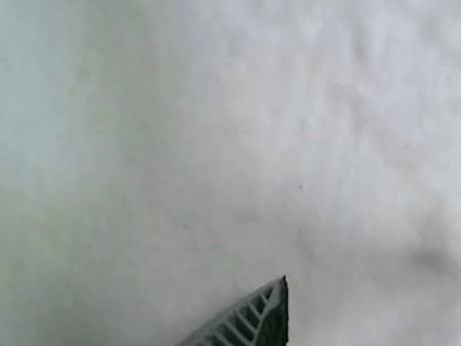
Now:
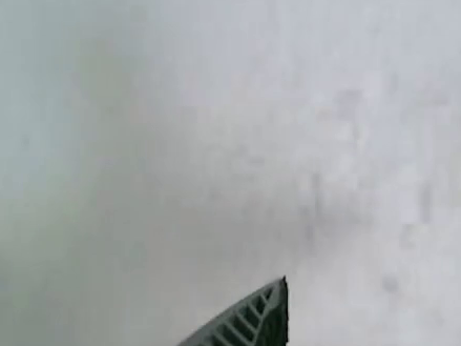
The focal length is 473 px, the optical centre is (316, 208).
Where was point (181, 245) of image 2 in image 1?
[178, 151]
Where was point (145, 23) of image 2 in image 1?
out of view
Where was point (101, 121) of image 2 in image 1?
[63, 2]
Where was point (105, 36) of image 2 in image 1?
out of view
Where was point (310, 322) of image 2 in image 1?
[348, 233]
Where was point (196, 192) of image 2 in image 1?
[190, 81]
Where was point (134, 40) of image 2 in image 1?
out of view
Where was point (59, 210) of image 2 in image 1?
[29, 121]
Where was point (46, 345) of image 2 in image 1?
[38, 283]
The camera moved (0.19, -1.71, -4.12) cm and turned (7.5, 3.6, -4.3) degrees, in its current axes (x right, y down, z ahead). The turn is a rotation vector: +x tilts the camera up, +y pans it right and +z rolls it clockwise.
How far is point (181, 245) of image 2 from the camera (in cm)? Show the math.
In image 1: (178, 151)
Lens distortion: small
Without the rotation = (178, 151) rotated by (-7.5, -3.6, 4.3) degrees = (149, 201)
Disparity in y = 201 - 245 = -44 px
Pixels from centre = 201 - 208 = -7 px
Depth = (focal length * move down - pixels from centre * move ahead) / disparity = (473 * (-1.71) - (-7) * (-4.12)) / (-44) = (-808.83 - 28.84) / (-44) = -837.67 / (-44) = 19.0 cm
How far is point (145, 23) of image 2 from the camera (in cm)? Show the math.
In image 1: out of view, so can't triangulate
Estimated depth ≈ 20.2 cm
